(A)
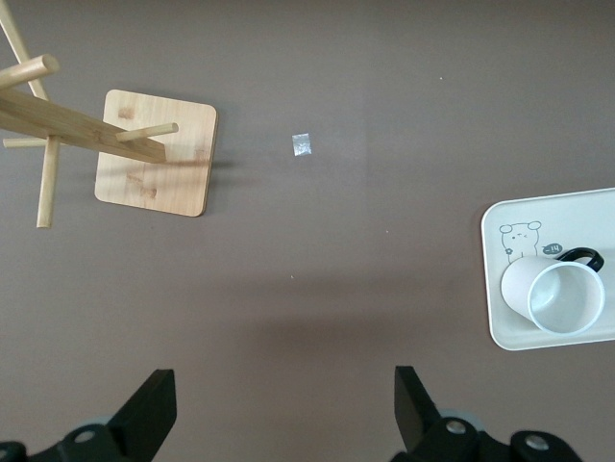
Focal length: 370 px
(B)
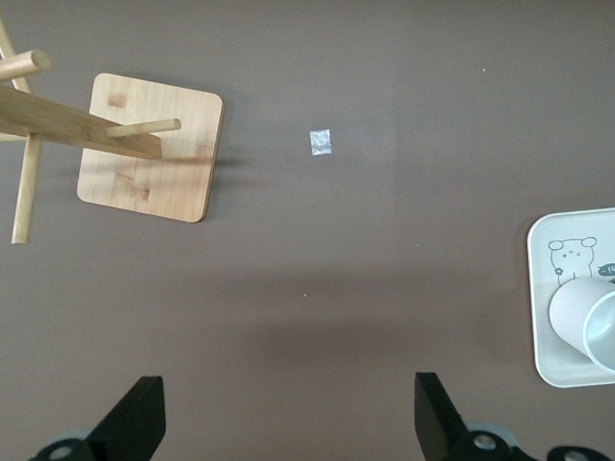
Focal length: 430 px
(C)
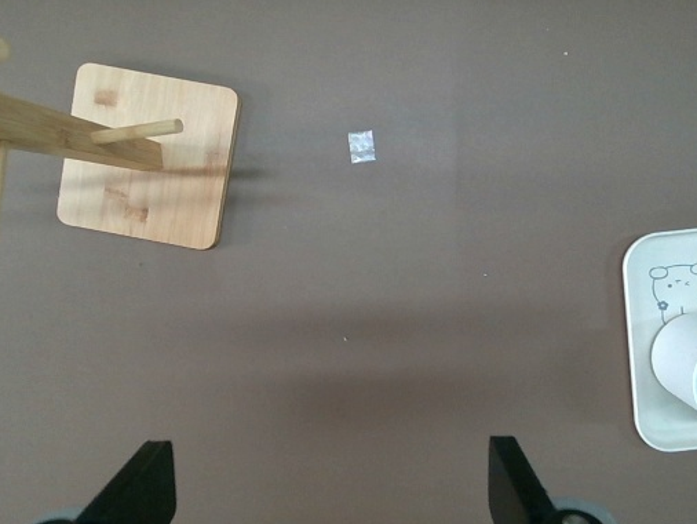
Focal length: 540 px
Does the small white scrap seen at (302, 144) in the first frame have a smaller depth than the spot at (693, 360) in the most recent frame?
no
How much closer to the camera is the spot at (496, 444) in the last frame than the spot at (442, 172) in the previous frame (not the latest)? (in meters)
0.377 m
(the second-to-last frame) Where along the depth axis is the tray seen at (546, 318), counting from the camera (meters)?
about 0.522 m
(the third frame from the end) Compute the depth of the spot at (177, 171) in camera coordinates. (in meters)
about 0.532 m
